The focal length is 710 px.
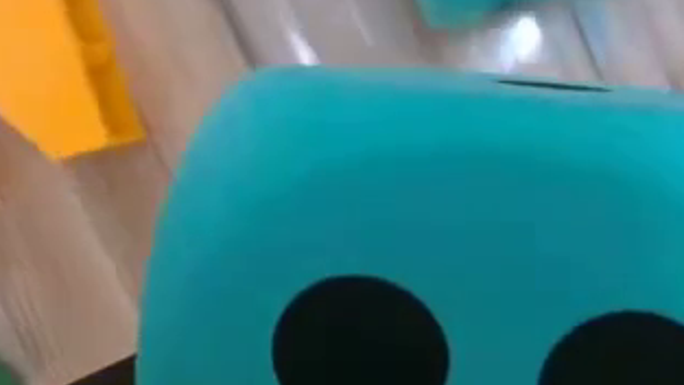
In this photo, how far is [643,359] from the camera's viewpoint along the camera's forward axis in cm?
5.9

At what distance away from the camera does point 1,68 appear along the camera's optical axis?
228 millimetres

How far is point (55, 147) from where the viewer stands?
0.23 metres

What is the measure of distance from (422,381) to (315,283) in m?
0.01

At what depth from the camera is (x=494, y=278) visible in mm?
62

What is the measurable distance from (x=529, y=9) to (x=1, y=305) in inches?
8.44

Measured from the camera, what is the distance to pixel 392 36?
0.25 metres

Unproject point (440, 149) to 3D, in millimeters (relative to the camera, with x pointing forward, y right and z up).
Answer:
(63, 9, 4)

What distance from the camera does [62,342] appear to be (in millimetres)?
270

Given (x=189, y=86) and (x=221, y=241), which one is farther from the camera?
(x=189, y=86)

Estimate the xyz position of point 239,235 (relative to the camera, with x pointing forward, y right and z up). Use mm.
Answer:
(67, -9, -4)

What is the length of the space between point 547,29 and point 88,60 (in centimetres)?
14.9

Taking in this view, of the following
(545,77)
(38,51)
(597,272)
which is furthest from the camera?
(545,77)

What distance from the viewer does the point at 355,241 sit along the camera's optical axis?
0.07m

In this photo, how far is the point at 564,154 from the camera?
0.198ft

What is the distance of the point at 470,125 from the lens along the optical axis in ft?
0.20

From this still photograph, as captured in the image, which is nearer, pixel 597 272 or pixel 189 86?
pixel 597 272

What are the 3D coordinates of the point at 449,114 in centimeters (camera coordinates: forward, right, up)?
(6.3, 1.0, 0.7)

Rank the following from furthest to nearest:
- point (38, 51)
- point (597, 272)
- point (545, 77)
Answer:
point (545, 77), point (38, 51), point (597, 272)
